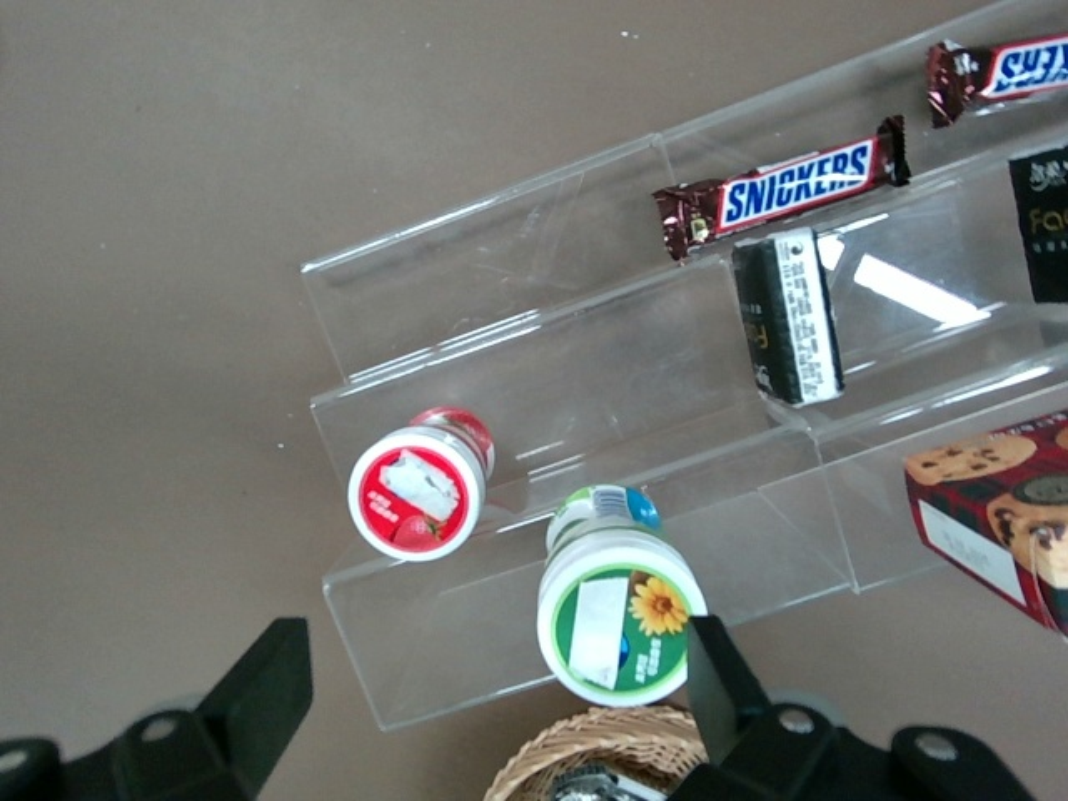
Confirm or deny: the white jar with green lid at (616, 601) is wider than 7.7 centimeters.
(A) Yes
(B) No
B
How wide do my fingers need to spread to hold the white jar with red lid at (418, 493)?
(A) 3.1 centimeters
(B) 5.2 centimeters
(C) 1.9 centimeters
B
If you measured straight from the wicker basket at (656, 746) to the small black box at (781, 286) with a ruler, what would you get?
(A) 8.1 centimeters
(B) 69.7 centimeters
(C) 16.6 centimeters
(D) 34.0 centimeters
D
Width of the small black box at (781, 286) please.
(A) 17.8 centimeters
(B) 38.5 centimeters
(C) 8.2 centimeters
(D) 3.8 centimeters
D
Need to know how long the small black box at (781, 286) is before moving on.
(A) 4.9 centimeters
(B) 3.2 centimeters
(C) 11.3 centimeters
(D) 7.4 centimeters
D
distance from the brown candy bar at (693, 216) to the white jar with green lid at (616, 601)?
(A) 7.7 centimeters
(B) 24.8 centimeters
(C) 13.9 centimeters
B
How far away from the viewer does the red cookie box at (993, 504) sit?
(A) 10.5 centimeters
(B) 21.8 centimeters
B
